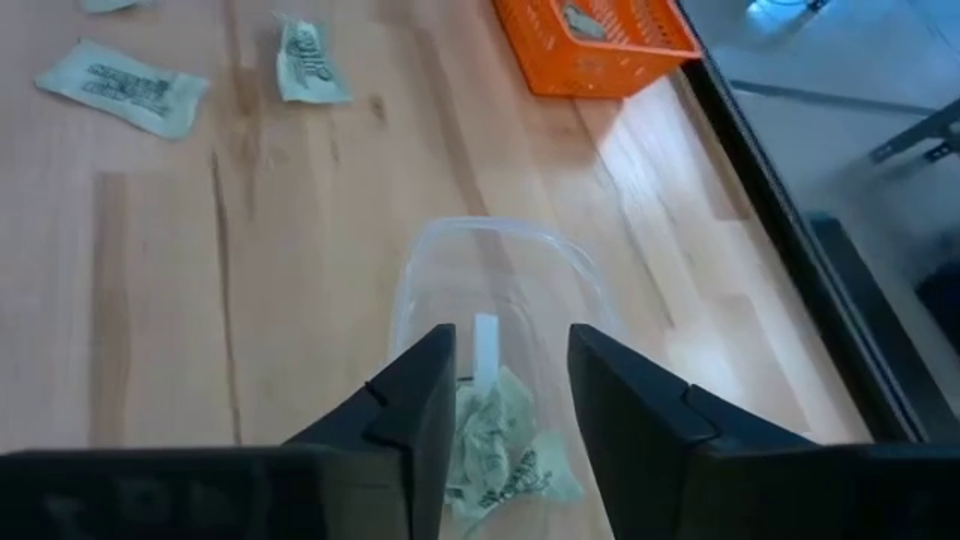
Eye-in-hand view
Question: sideways offset the basket at (575, 68) vs gripper
[cm]
Answer: right 4.9

Question: how much left or right till im lined up with the pale green crinkly packet at (147, 95)
[cm]
Answer: left 16.0

Question: Moving forward 6 cm along where it's aimed, does the hand stay short of the pale green crinkly packet at (147, 95)? Return a boolean.
Answer: true

Question: Given the gripper's current pointing direction, how far ahead of the fingertips is the basket at (575, 68), in cm?
Answer: 22.9

